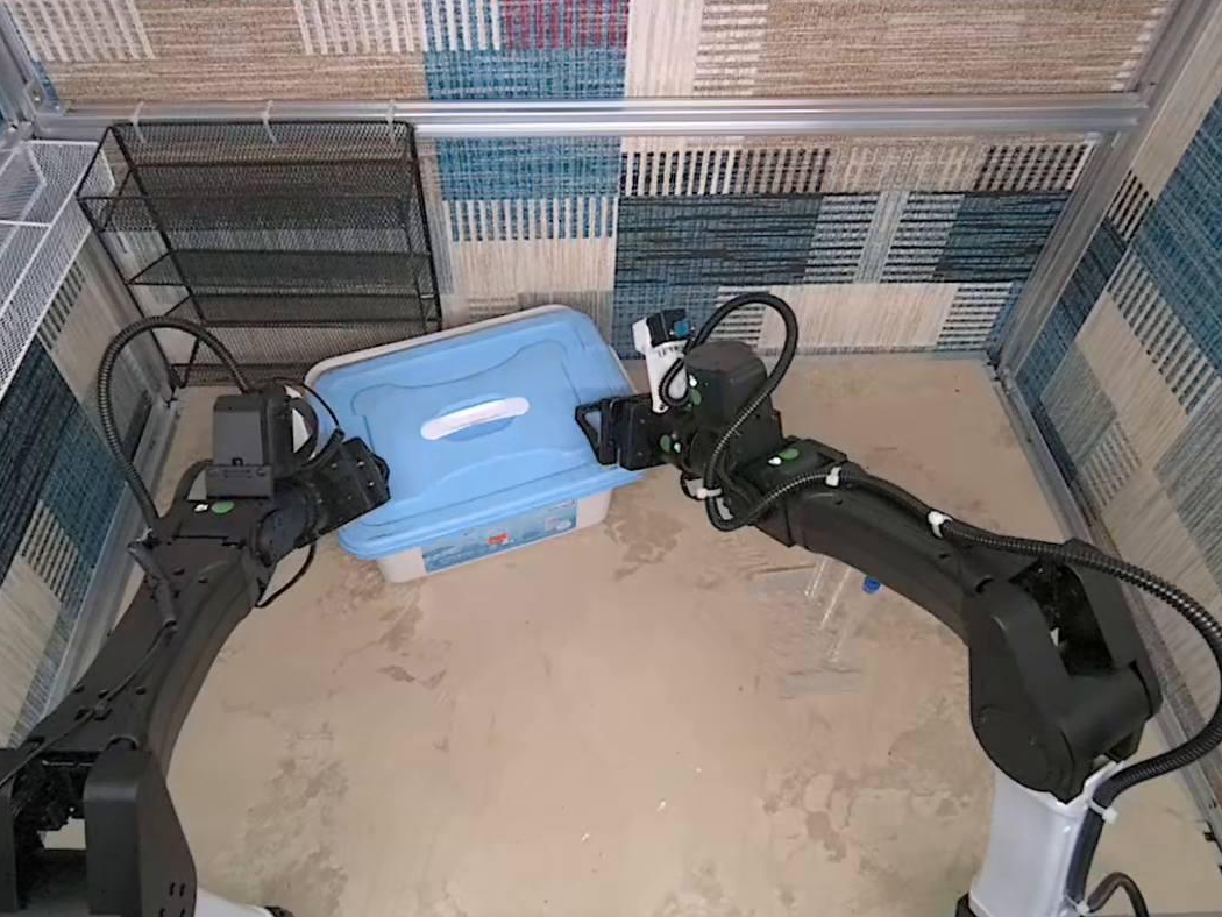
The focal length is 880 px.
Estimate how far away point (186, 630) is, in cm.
52.7
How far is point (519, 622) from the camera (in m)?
0.981
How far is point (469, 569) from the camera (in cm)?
102.3
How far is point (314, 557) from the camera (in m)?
0.762
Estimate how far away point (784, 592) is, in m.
0.982
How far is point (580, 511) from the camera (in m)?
1.007
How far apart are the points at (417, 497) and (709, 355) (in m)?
0.318
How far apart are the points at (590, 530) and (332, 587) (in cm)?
30.6
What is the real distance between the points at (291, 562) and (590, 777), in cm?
42.8
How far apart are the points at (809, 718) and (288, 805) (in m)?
0.528
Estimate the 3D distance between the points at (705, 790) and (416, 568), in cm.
38.5
